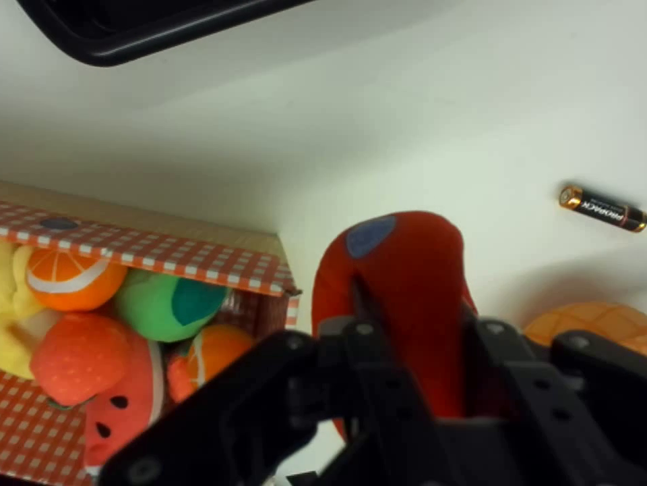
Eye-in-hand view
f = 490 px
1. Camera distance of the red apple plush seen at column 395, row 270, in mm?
153 mm
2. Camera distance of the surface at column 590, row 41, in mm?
276 mm
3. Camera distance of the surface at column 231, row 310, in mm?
352 mm
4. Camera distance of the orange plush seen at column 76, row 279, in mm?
274 mm
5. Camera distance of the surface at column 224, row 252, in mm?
274 mm
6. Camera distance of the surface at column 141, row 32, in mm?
267 mm
